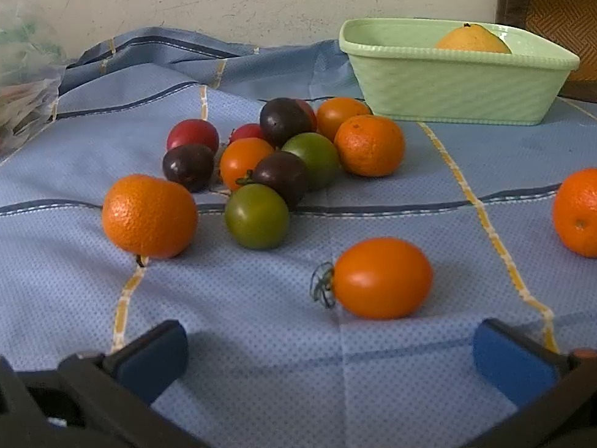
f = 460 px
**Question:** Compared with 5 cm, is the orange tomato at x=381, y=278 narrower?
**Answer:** yes

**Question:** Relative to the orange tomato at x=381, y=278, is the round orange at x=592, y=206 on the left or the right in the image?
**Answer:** right

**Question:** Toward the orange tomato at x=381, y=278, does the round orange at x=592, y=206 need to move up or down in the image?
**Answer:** down

